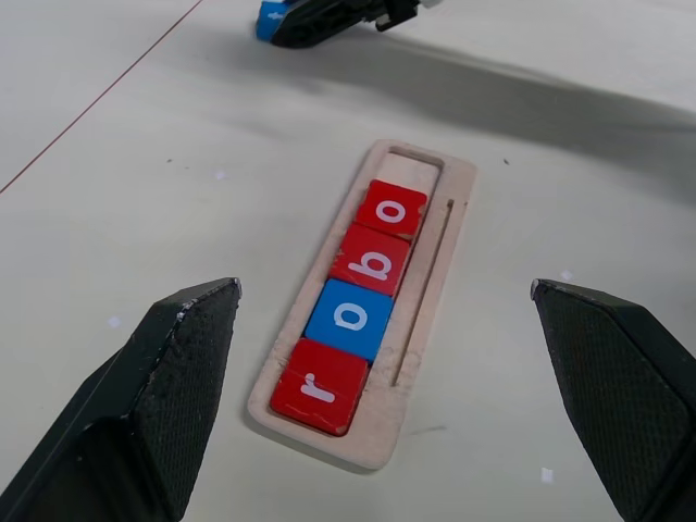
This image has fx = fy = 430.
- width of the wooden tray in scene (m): 0.061
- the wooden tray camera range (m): 0.209
